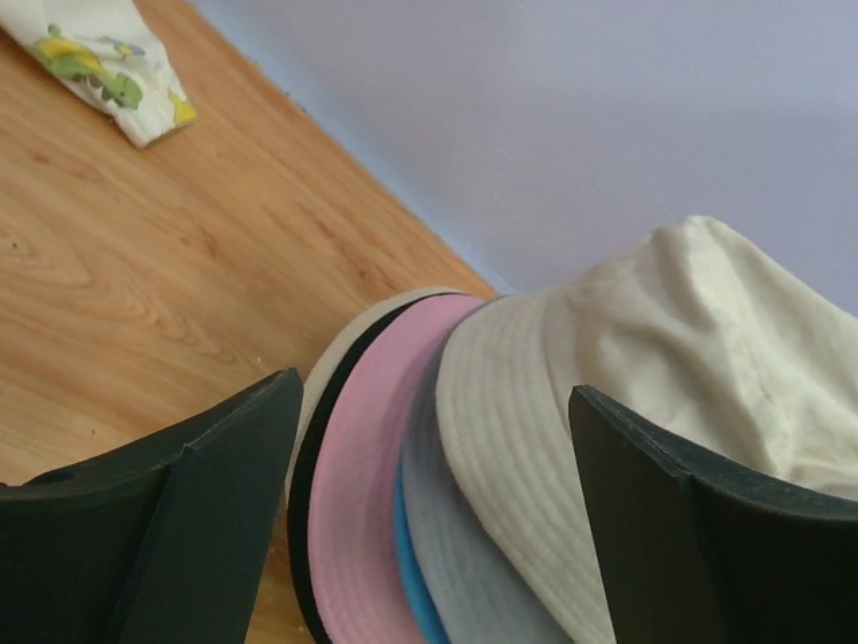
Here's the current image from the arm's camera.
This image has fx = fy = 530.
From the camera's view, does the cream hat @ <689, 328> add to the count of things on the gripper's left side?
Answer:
No
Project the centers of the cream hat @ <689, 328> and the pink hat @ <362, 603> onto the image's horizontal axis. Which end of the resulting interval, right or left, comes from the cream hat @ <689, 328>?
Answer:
Right
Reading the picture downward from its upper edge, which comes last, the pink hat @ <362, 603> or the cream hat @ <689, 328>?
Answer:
The pink hat
